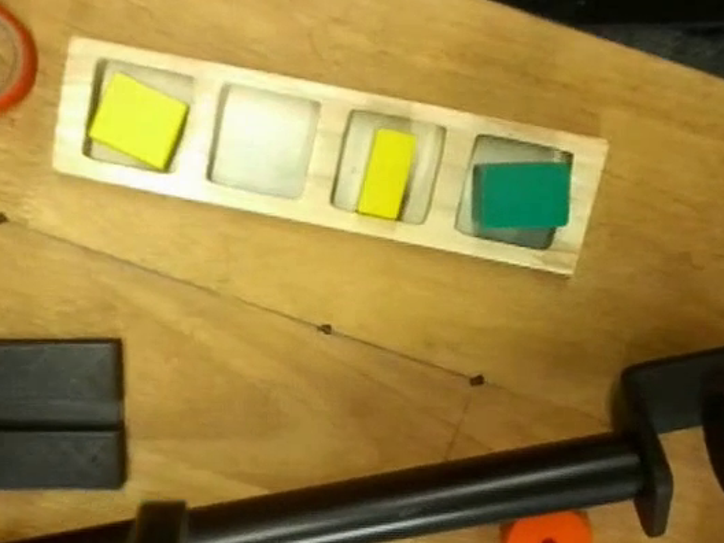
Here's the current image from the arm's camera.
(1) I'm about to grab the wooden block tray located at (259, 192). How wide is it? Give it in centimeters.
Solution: Just about 5.3 cm.
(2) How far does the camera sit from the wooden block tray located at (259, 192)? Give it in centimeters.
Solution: About 40.6 cm.
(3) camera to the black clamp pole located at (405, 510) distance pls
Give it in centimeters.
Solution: About 40.1 cm.
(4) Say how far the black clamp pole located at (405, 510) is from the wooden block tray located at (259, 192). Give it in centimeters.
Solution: I'd say 14.1 cm.
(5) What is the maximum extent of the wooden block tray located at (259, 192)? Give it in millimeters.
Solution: Looks like 214 mm.
